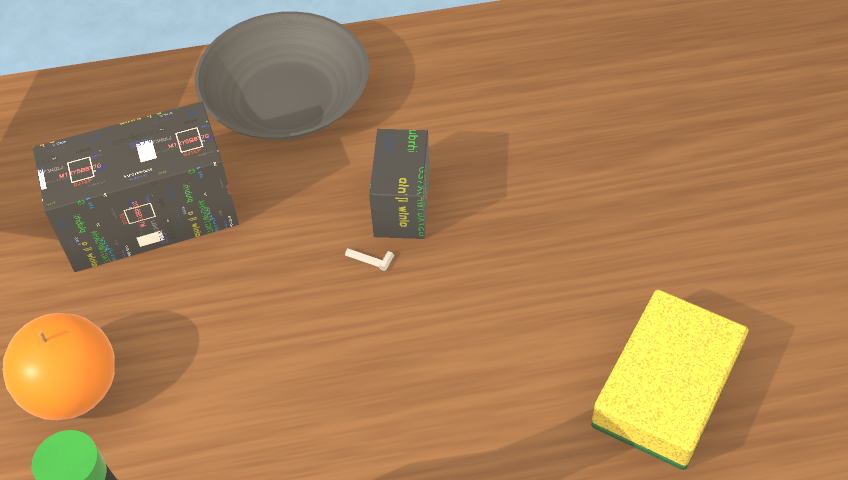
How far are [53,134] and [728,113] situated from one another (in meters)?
0.564

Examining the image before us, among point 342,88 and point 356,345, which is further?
point 342,88

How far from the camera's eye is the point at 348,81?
3.163 feet

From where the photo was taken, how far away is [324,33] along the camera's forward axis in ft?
3.233

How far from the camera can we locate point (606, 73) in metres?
0.978

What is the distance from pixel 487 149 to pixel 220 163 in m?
0.225

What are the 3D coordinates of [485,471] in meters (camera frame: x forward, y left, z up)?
(0.766, -0.041, -0.155)

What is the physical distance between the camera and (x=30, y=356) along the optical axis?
75.2 cm

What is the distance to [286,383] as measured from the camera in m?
0.810

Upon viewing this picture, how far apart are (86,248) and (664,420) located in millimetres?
439

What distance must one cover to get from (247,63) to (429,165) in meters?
0.198

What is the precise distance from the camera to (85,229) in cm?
83.8

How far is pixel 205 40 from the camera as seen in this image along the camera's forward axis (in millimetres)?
2265

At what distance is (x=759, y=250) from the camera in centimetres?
86.5

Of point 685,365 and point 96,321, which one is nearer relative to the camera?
point 685,365

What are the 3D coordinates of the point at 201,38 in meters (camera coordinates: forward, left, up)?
(2.268, 0.443, 0.401)

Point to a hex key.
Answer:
(370, 259)

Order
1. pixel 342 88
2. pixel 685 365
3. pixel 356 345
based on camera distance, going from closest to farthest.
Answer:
pixel 685 365, pixel 356 345, pixel 342 88
